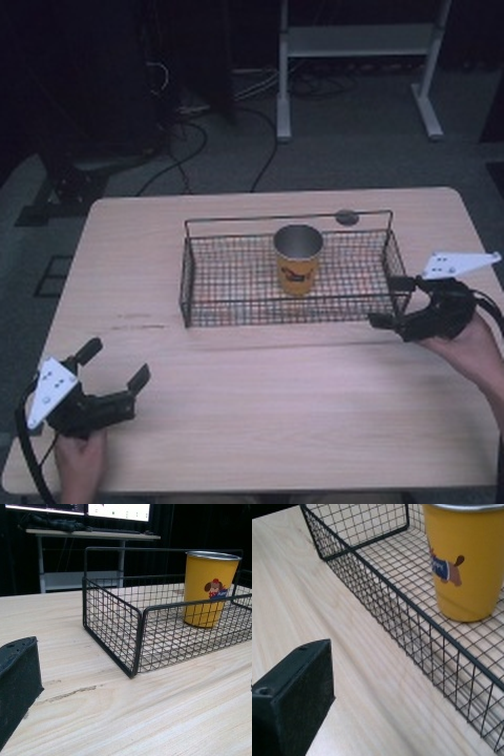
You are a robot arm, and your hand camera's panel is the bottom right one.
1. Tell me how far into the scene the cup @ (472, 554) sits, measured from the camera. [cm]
19.3
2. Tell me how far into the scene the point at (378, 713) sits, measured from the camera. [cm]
20.8
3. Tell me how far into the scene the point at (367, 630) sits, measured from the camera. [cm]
27.4
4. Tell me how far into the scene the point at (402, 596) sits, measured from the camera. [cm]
17.4
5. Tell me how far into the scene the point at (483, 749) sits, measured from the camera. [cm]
17.4
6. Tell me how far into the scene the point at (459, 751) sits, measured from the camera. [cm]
17.6
